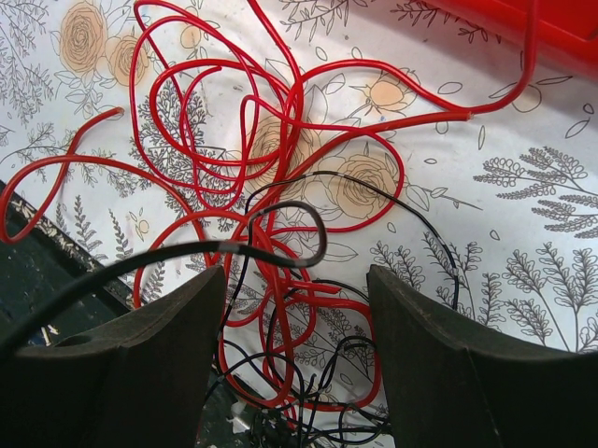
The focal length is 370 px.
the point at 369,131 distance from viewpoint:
14.7 centimetres
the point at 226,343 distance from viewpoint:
18.4 centimetres
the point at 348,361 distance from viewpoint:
16.1 centimetres
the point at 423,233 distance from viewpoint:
14.4 centimetres
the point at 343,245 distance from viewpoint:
15.7 centimetres
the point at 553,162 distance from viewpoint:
12.4 centimetres
